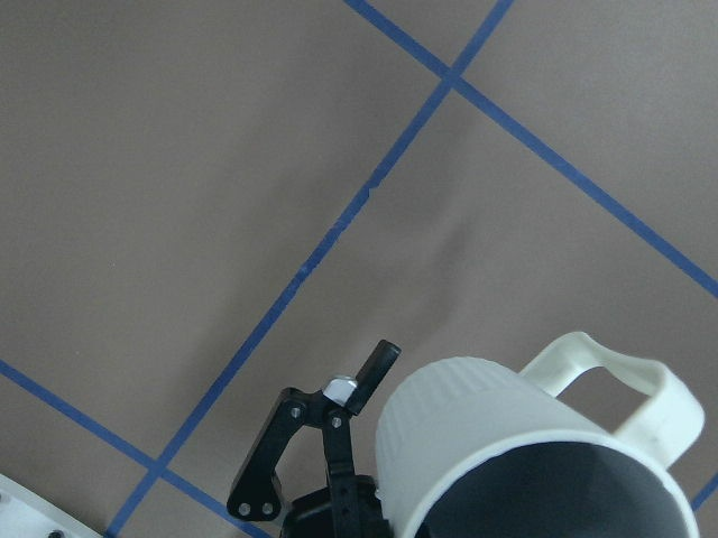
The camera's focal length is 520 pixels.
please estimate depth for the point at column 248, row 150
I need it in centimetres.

39.9 centimetres.

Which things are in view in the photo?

A white cup, a black gripper, part of a white object at the lower left corner, and a grey surface with blue lines are in view.

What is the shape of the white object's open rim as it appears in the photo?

A rounded oval.

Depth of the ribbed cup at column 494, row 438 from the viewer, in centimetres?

16.4 centimetres.

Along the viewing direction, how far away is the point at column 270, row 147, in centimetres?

39.9 centimetres.

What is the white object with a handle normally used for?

It is normally used for holding drinks.

